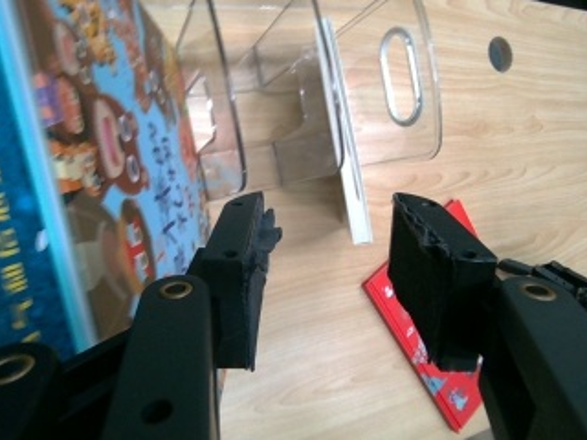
- Estimate the camera's range to the blue book at (85, 156). Reply in plain English.
- The depth of the blue book at (85, 156) is 14.0 centimetres.
- Report the depth value at the spot at pixel (354, 281). Reply in plain English.
- The depth of the spot at pixel (354, 281) is 45.3 centimetres.
- Which one's further back, the spot at pixel (465, 99) or the spot at pixel (257, 123)? Reply in plain English.
- Measured from the camera, the farther of the spot at pixel (465, 99) and the spot at pixel (257, 123) is the spot at pixel (465, 99).
- Which has the larger distance to the camera, the spot at pixel (140, 193) or the spot at pixel (397, 316)? Reply in plain English.
- Comparing the spot at pixel (140, 193) with the spot at pixel (397, 316), the object at greater depth is the spot at pixel (397, 316).
- Distance from the blue book at (85, 156) to the spot at pixel (140, 193)? Reply in plain English.
- The estimated distance from the blue book at (85, 156) to the spot at pixel (140, 193) is 5.1 centimetres.
